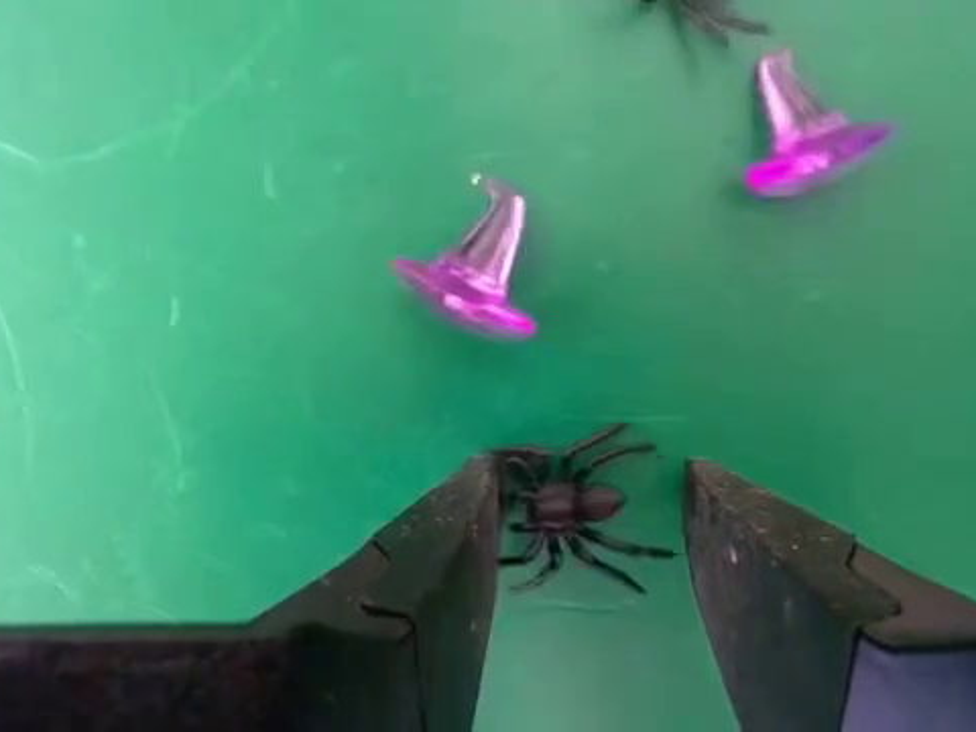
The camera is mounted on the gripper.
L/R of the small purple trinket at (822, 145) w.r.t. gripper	right
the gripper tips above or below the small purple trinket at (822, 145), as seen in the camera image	below
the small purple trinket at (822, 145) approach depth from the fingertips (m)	0.009
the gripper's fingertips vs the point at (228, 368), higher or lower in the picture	lower
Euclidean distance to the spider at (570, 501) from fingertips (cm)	0.6
